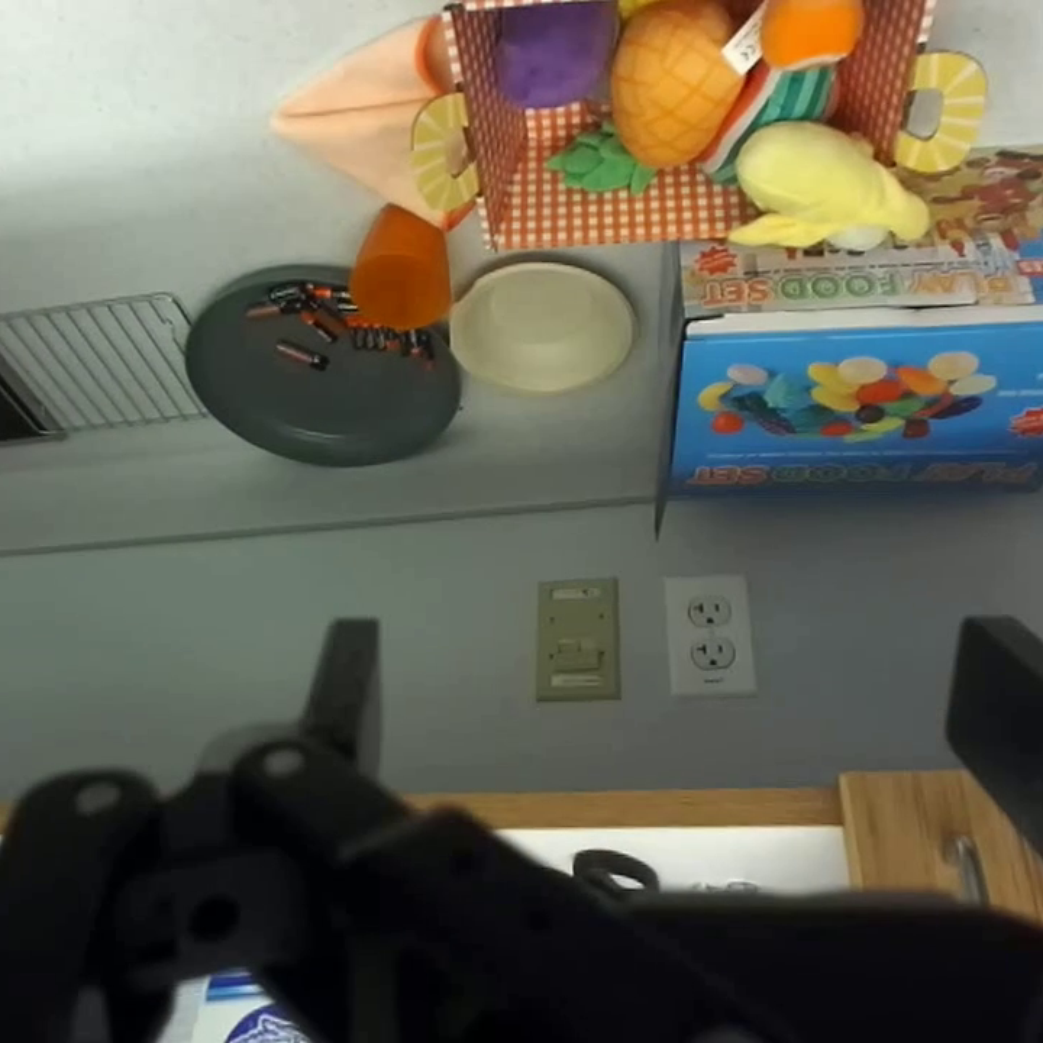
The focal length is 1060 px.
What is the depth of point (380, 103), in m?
0.744
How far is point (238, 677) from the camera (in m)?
0.976
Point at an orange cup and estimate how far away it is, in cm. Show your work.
Position in the image: (400, 270)
Edge pixels: (360, 254), (451, 291)
Span in the image = √((451 − 360)² + (291 − 254)²) = 98 px
Real span ≈ 7.5 cm
Distance from the camera = focal length × real span / span in the image = 1060 × 7.5 / 98 = 81.1 cm
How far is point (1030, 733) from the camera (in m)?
0.137
